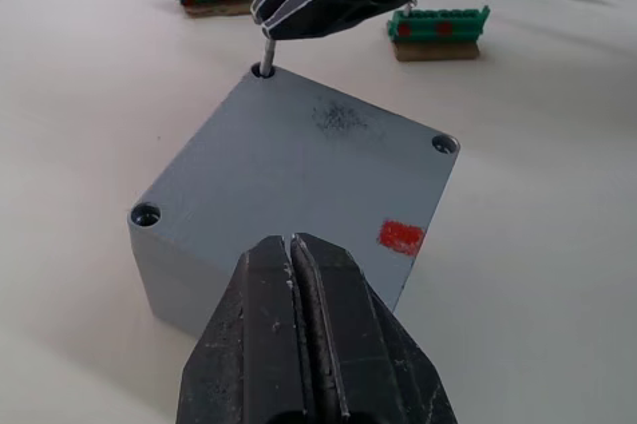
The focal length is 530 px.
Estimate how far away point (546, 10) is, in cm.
29.5
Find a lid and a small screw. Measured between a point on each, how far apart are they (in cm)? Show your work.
Lid: at (307, 158), depth ≈ 15.2 cm
Small screw: at (266, 59), depth ≈ 16.9 cm
Offset in the image plane ≈ 3.5 cm
Depth offset = 16.9 − 15.2 = 1.7 cm
Straight-line distance = √(offset in the image plane² + depth offset²) = √(3.5² + 1.7²) = 3.9 cm
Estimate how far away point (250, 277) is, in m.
0.08
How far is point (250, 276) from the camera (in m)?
0.08
